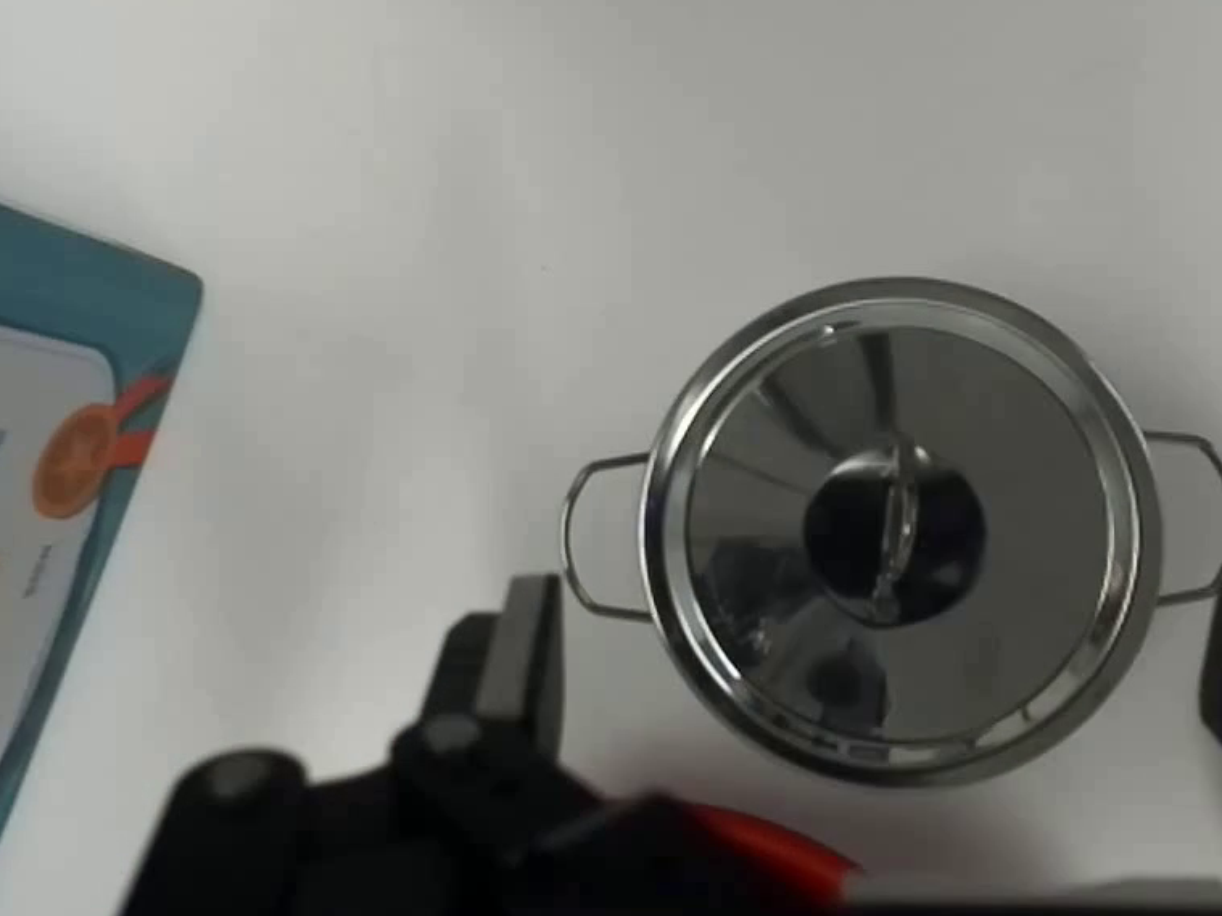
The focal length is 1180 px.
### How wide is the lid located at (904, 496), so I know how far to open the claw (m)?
0.099m.

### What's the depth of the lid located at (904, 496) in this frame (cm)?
23.6cm.

